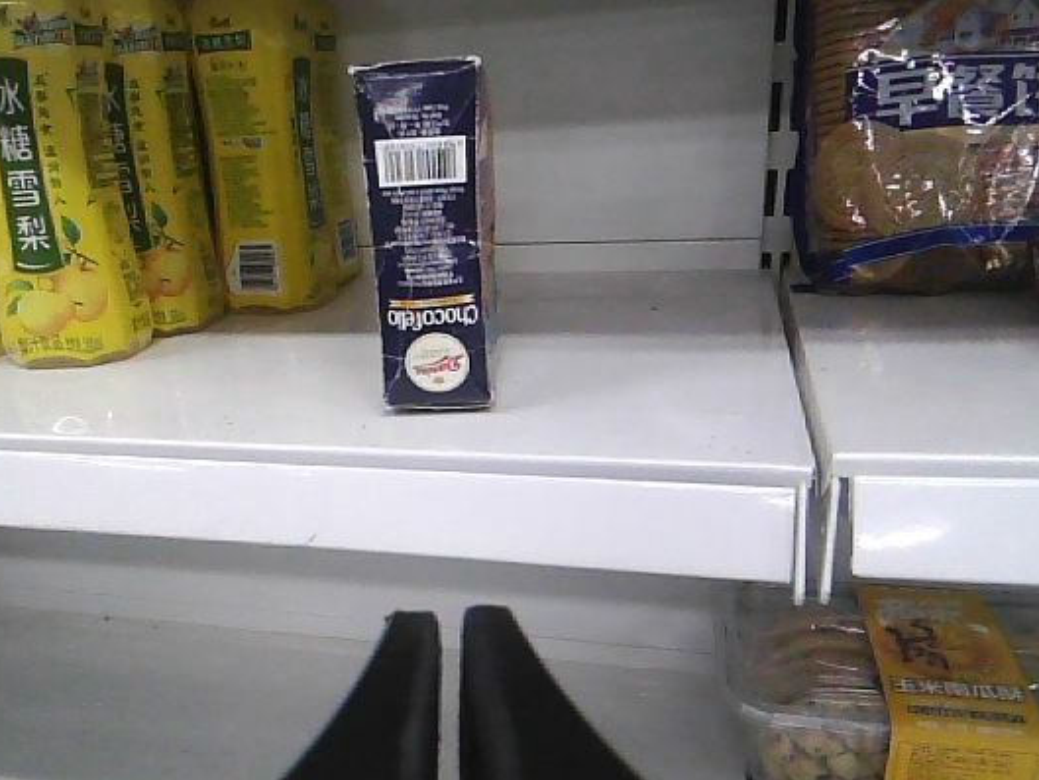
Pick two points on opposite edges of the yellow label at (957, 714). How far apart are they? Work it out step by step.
Real size ≈ 7.4 cm
Opposite edges: (892, 719), (1037, 708)
Size in the image = sqrt((1037 - 892)^2 + (719 - 708)^2) = 145 px
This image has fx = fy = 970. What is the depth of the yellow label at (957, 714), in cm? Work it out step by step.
Distance = focal length * real size / size in the image = 970 * 7.4 / 145 = 49.5 cm
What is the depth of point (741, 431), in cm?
32.9
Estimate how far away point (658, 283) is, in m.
0.579
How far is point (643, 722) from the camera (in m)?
0.663
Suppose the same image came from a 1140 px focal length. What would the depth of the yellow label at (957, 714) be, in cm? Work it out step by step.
Distance = focal length * real size / size in the image = 1140 * 7.4 / 145 = 58.2 cm
